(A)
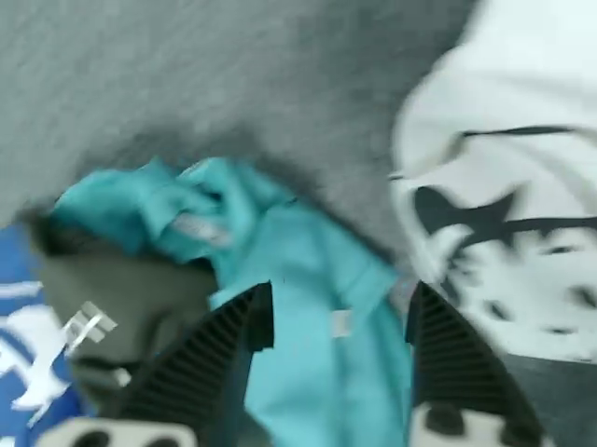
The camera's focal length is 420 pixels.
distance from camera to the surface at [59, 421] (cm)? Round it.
The depth is 25 cm.
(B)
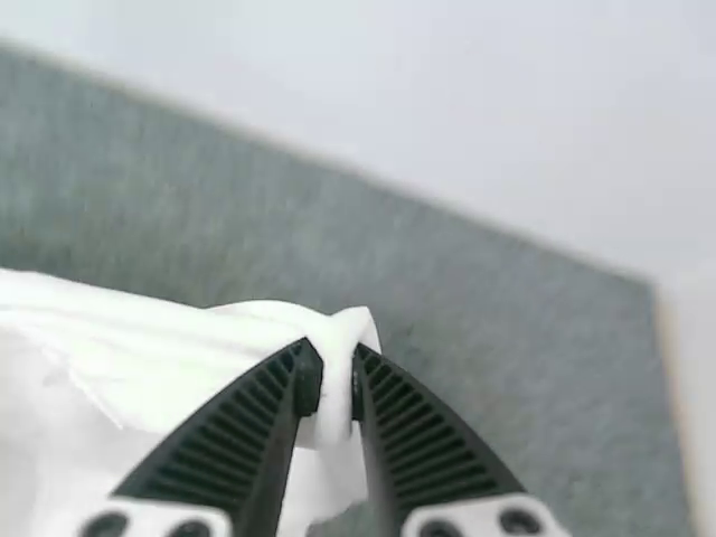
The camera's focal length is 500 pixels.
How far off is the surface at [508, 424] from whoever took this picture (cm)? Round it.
Roughly 45 cm.
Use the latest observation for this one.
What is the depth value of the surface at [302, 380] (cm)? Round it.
Around 12 cm.
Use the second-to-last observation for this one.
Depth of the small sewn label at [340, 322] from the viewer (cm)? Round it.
Maybe 23 cm.
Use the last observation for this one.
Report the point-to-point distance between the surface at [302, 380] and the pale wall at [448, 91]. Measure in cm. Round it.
Close to 34 cm.
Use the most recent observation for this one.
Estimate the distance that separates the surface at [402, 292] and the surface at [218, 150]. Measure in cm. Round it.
The distance is about 21 cm.
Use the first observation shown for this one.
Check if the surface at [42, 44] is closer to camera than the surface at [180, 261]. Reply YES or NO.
NO
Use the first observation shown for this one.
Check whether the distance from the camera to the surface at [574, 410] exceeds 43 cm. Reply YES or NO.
NO
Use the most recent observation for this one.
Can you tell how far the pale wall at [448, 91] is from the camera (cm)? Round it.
Depth: 41 cm.
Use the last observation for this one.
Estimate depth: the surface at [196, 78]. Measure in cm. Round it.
Close to 44 cm.
